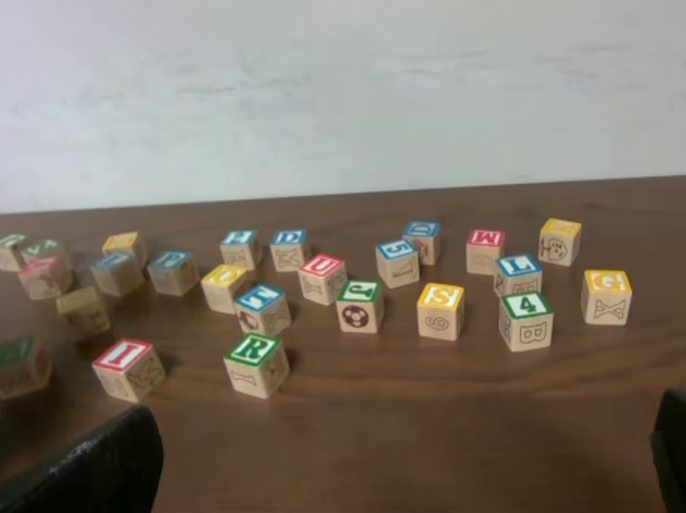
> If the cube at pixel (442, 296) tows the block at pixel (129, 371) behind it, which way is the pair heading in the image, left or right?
Right.
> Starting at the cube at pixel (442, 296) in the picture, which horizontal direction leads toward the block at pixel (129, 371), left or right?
Left.
